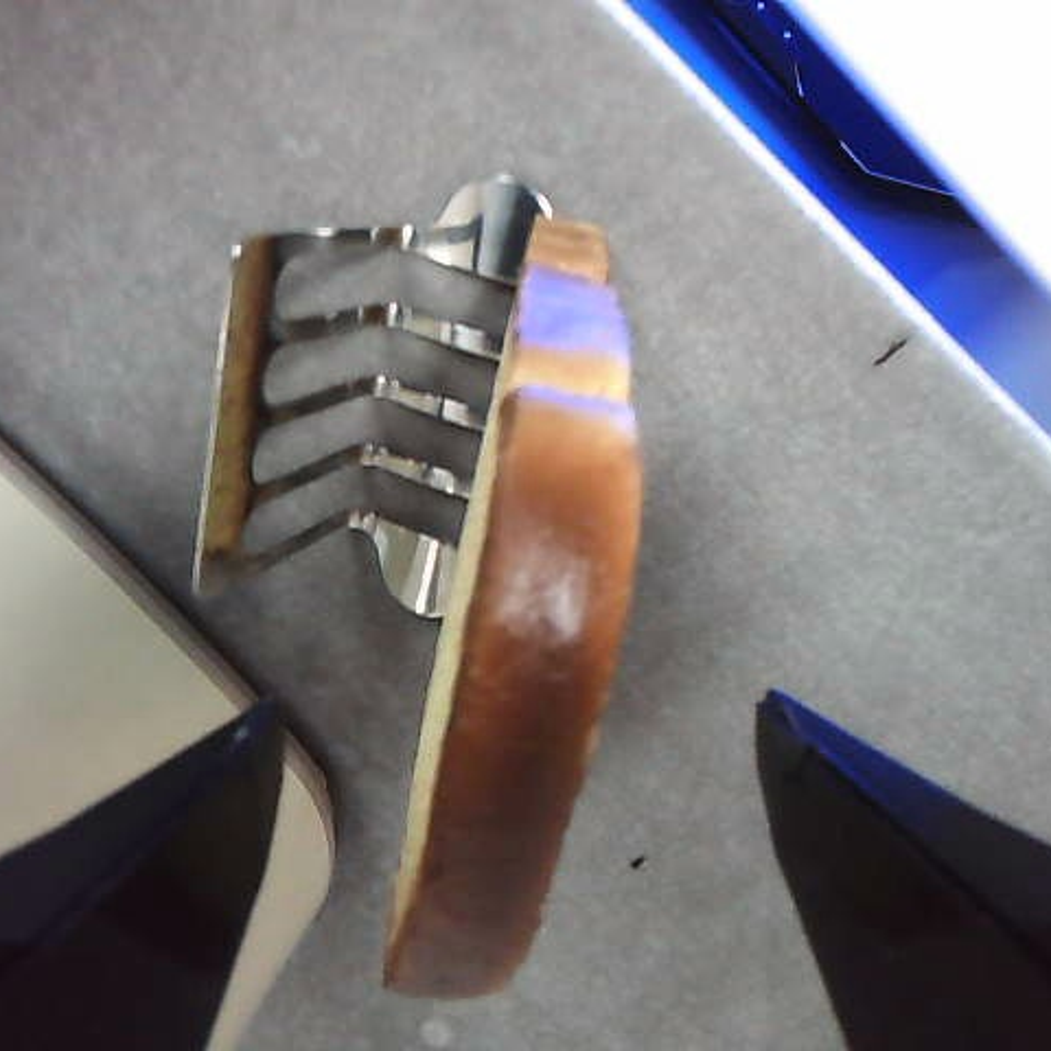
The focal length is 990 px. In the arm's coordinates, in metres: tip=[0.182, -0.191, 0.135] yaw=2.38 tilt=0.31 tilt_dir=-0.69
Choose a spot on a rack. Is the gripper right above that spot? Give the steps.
Rack: at (233, 417)
Where the gripper would land: (519, 727)
Offset right in the image ≈ -0.088 m
Offset up in the image ≈ 0.017 m
Image right, in the arm's axes = (cos(yaw), sin(yaw)) = (cos(2.38), sin(2.38)) = (-0.724, 0.690)
Image up, in the arm's axes = (-sin(yaw), cos(yaw)) = (-0.690, -0.724)
Move = offset right * image right + offset up * image up = -0.088 * (-0.724, 0.690) + 0.017 * (-0.690, -0.724) = (0.052, -0.073) m
Target = tip + move = (0.182, -0.191) + (0.052, -0.073) = (0.234, -0.264) m
Length of the move = sqrt(0.052^2 + (-0.073)^2) = 0.090 m
Lined up (within 0.02 m)? 0.090 >= 0.02, so no
